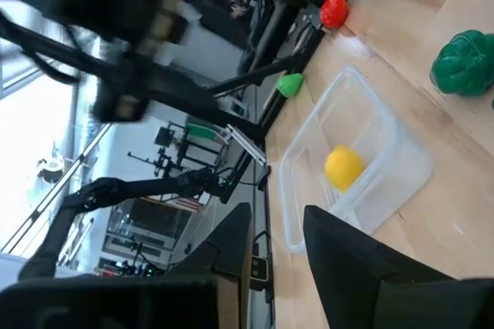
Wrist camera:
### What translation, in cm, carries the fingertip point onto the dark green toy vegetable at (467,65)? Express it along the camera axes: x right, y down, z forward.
15.9, -9.6, 11.4

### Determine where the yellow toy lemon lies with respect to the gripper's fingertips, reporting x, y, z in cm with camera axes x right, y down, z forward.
9.8, -2.2, 20.8

